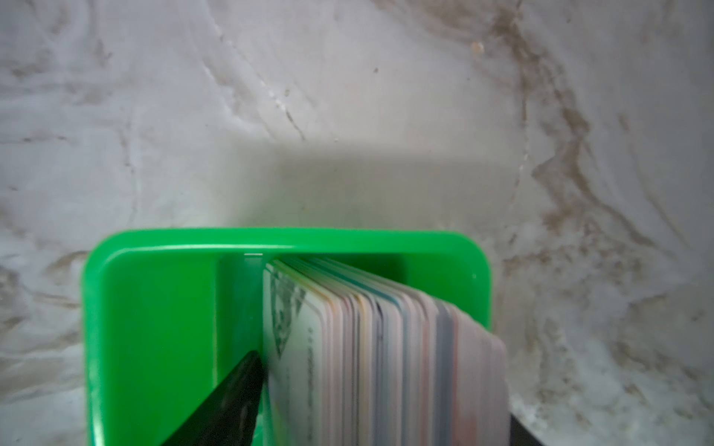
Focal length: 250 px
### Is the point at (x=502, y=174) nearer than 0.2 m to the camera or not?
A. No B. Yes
B

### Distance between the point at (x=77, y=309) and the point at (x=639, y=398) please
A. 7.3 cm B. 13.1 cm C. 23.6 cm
C

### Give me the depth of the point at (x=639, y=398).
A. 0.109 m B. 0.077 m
A

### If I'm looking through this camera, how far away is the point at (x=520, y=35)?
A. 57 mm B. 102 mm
B

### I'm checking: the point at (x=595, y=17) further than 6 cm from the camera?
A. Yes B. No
A

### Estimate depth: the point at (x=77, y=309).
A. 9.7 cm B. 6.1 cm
A

